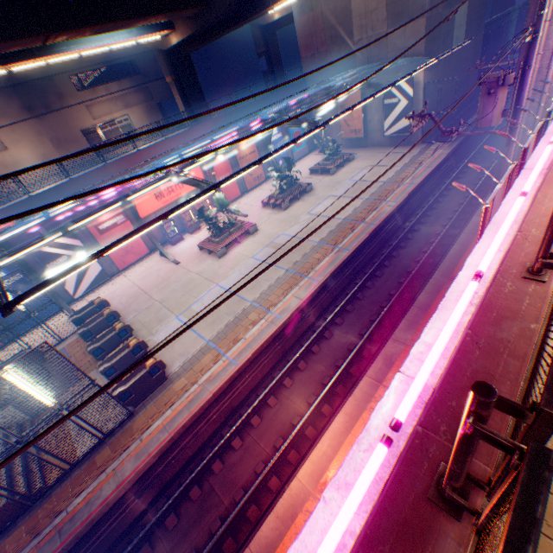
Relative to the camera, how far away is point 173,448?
413 inches

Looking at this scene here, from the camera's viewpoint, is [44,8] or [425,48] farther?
[425,48]

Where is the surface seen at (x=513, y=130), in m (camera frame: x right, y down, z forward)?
(8.69, -5.36, 10.12)

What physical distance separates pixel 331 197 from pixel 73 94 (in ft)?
110

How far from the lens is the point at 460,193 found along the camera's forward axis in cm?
1995

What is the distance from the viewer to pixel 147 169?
13.5 meters

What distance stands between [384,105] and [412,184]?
998cm

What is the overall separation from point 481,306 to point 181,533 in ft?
37.2

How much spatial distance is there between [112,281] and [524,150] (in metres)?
24.1

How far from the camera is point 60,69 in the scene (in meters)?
31.0

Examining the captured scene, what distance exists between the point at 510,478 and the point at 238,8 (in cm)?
2814

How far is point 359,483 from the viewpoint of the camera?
7.24 feet

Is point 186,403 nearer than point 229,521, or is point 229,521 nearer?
point 229,521

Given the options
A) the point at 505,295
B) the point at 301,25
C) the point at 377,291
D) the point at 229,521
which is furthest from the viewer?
the point at 301,25

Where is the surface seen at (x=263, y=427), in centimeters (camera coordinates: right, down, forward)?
(-49, 593, 1087)

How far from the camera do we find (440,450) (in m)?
2.05

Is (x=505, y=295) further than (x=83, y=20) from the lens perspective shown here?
No

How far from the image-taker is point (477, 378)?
2369mm

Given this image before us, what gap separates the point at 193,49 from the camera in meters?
26.2

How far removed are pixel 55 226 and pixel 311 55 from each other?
27761 mm

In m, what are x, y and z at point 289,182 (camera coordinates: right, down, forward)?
(1.15, -8.03, 23.67)

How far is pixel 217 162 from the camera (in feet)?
81.4

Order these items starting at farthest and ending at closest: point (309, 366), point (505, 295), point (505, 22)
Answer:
point (505, 22) > point (309, 366) > point (505, 295)
